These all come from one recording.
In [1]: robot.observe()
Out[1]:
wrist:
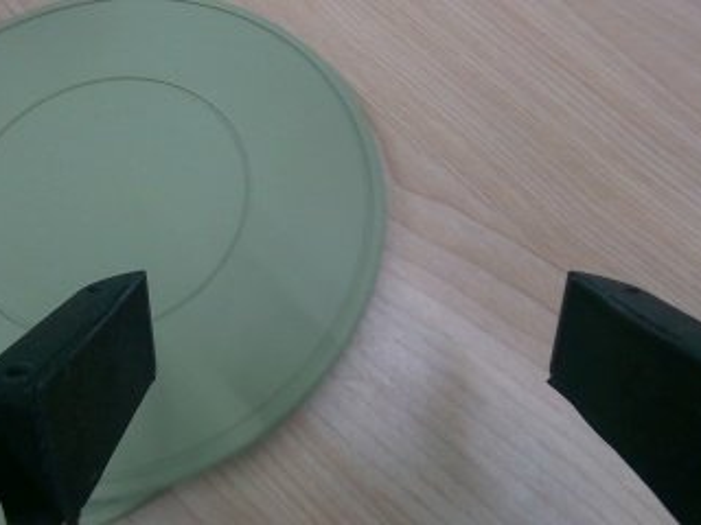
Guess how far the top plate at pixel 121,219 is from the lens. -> It's roughly 13.7 cm from the lens.
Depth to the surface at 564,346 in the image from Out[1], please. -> Maybe 9.3 cm.
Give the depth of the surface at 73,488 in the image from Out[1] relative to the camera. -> Maybe 6.2 cm.
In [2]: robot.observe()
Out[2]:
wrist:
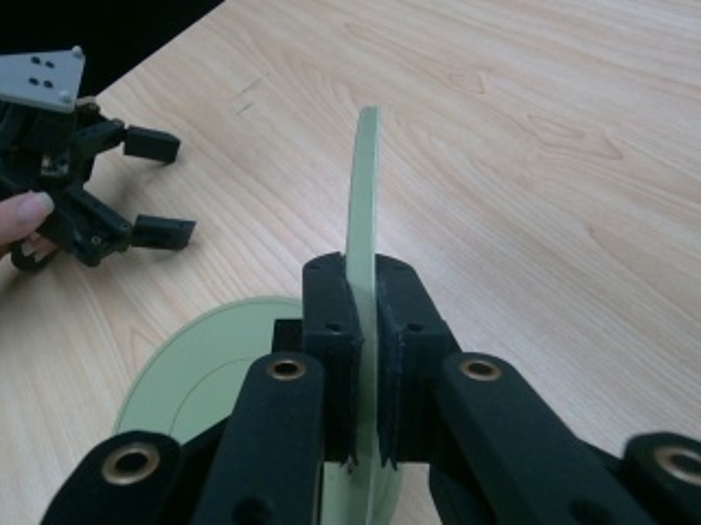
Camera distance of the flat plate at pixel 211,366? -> Roughly 26.0 cm from the viewpoint.
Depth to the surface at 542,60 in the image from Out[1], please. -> 17.8 cm or so.
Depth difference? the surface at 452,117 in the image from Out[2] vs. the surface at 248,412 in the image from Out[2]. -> I'd say 26.6 cm.
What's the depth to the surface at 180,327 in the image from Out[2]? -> Its depth is about 29.3 cm.
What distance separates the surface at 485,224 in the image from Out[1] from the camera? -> Roughly 15.5 cm.
